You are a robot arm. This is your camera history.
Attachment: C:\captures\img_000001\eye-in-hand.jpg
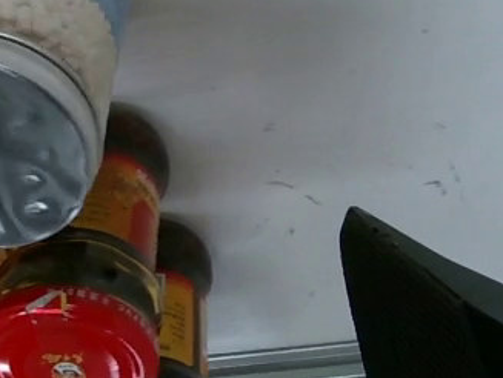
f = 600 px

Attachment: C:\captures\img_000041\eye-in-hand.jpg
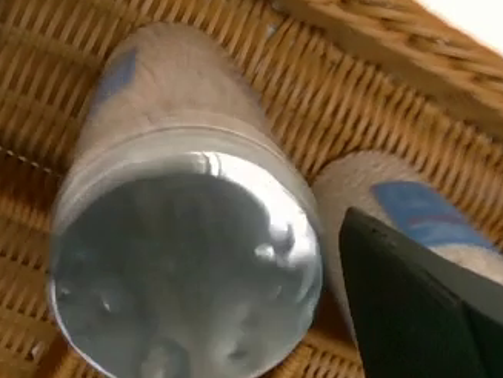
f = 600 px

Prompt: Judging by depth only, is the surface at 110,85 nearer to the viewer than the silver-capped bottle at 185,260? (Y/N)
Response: N

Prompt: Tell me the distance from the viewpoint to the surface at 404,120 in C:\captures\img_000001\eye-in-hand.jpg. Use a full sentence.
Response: The surface at 404,120 in C:\captures\img_000001\eye-in-hand.jpg appears at a camera distance of 31.7 centimeters.

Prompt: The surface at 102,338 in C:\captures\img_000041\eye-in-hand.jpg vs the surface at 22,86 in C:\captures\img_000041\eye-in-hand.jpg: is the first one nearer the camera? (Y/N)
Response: Y

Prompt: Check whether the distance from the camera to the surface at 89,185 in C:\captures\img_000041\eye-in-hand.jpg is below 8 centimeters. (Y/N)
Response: N

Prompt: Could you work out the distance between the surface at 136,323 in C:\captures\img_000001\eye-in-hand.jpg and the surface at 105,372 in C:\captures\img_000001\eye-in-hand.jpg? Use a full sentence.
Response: Measured point to point, the surface at 136,323 in C:\captures\img_000001\eye-in-hand.jpg and the surface at 105,372 in C:\captures\img_000001\eye-in-hand.jpg are 2.3 centimeters apart.

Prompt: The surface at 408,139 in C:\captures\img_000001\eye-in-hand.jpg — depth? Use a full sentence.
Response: The surface at 408,139 in C:\captures\img_000001\eye-in-hand.jpg is at a depth of 32.5 centimeters.

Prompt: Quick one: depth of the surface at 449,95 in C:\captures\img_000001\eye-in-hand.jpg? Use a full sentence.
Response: The depth at the surface at 449,95 in C:\captures\img_000001\eye-in-hand.jpg is 31.0 centimeters.

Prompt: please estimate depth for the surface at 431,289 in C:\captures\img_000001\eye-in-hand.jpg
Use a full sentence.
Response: The camera is separated from the surface at 431,289 in C:\captures\img_000001\eye-in-hand.jpg by 9.8 centimeters.

